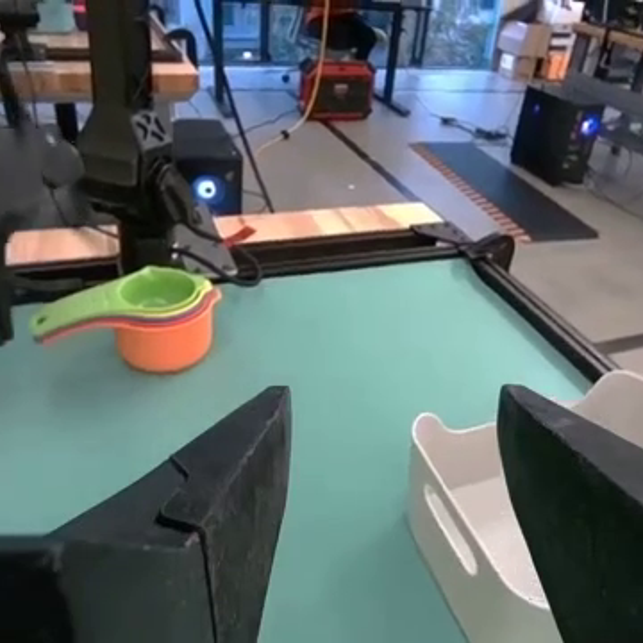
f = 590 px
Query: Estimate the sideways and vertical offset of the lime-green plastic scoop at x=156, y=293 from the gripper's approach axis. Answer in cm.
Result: Left by 18.4 centimetres; down by 10.4 centimetres.
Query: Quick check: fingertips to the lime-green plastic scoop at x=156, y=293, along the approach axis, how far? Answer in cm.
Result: Approximately 38.9 centimetres.
